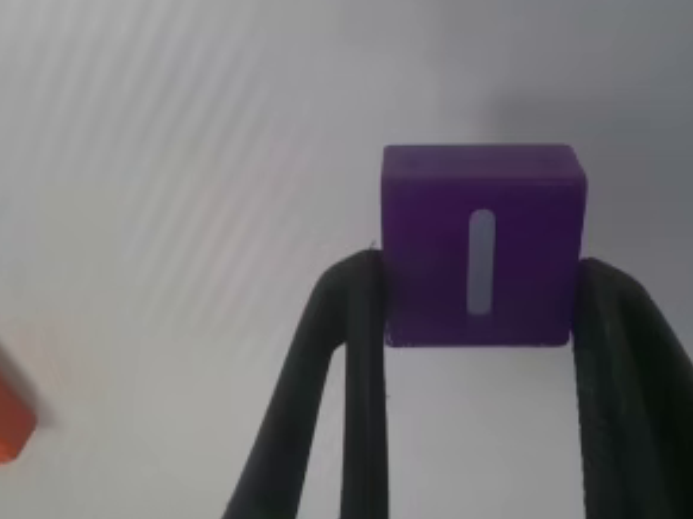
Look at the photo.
If I'm looking through this camera, how far away is the spot at 225,322?
188 mm
delta depth the spot at 210,496 vs the spot at 363,55?
57 mm
Which is the far one, the spot at 496,120 or the spot at 422,282?
The spot at 496,120
Depth of the spot at 22,132 from the viewer?
170 mm
